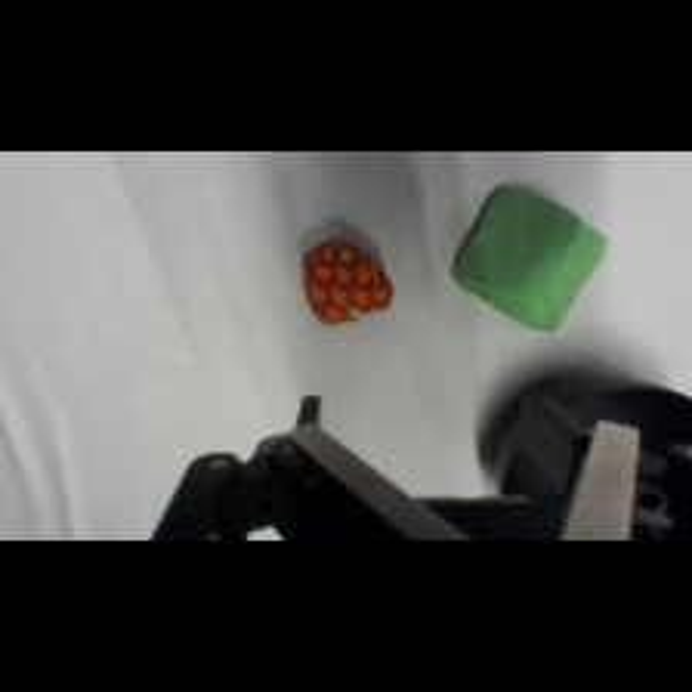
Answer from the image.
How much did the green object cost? I can't tell its price from the photo.
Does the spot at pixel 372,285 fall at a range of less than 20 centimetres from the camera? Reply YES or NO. NO
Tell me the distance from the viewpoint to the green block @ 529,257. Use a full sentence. The green block @ 529,257 has a depth from the camera of 26.3 centimetres.
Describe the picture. A robot gripper is near a soft-looking green block and a small orange and dark red patterned object on a white surface, with a round black object at the right.
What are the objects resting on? A white, cloth-like surface
